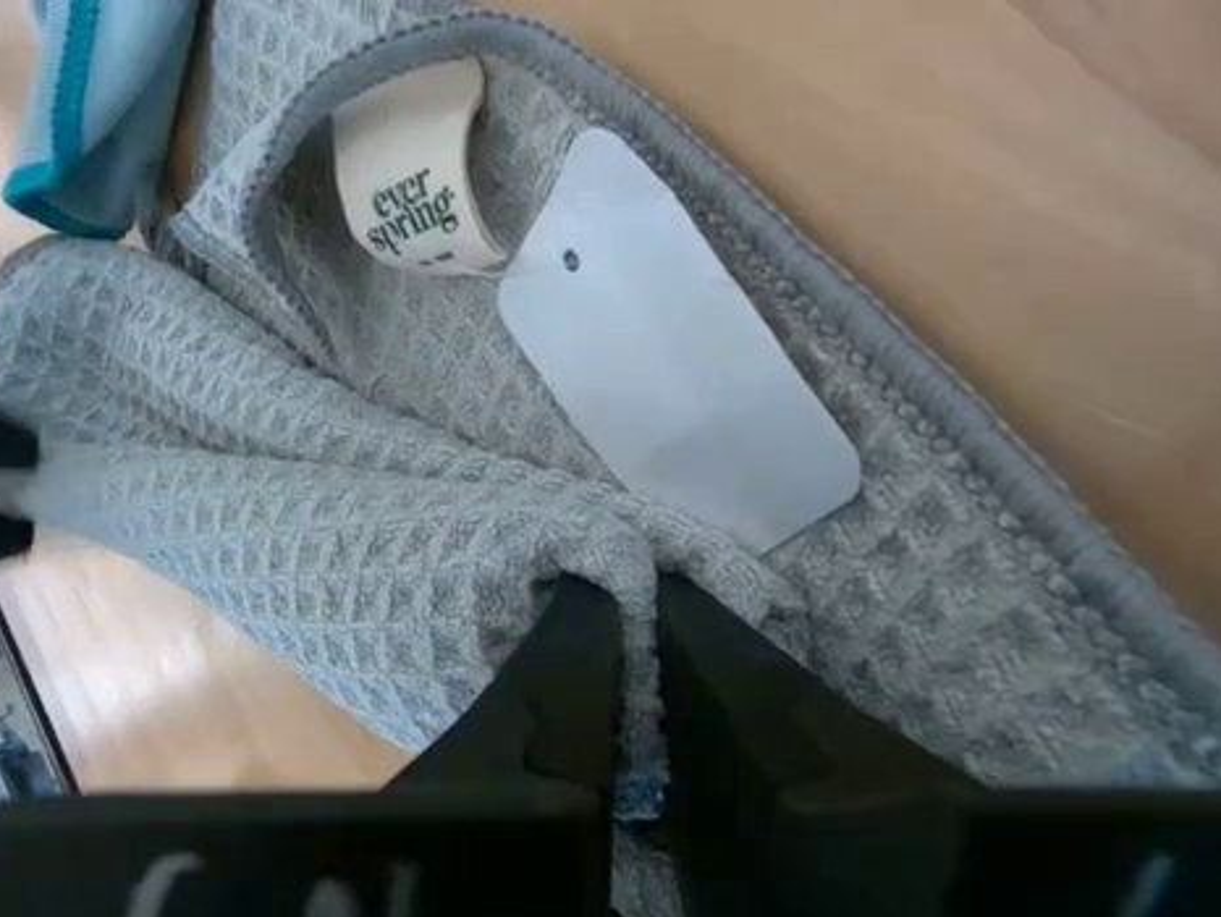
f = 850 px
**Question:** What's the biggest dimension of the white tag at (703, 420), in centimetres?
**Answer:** close to 5.4 cm

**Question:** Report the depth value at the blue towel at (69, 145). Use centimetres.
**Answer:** Approximately 18.8 cm.

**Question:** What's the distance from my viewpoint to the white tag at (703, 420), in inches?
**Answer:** I'd say 4.1 in.

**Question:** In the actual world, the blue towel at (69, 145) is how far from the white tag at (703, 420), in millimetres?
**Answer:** About 167 mm.

